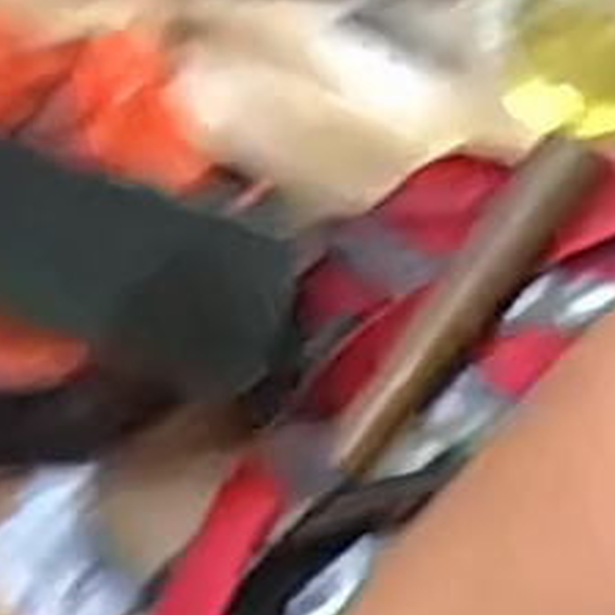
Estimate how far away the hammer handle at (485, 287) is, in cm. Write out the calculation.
Endpoints: (584, 142), (338, 481)
True span: about 15.0 cm
Apparent span = sqrt((584 - 338)^2 + (481 - 142)^2) = 419 px
Focal length: about 1640 px
Distance = focal length * true span / apparent span = 1640 * 15.0 / 419 = 58.7 cm
